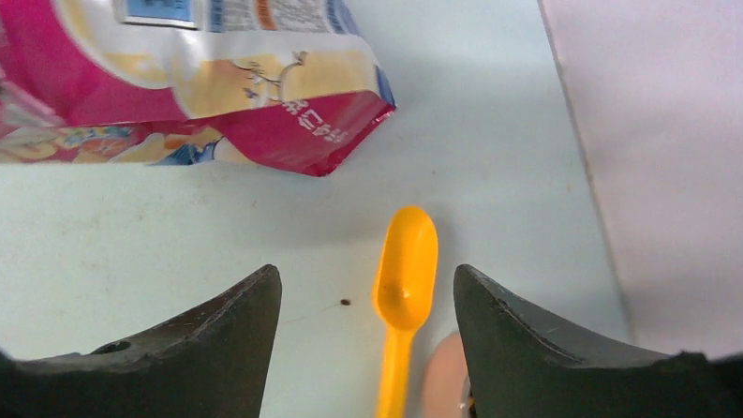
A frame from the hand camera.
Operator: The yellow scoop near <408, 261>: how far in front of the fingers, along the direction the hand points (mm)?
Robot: approximately 154 mm
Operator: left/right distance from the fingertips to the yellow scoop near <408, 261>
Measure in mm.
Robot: right by 44 mm
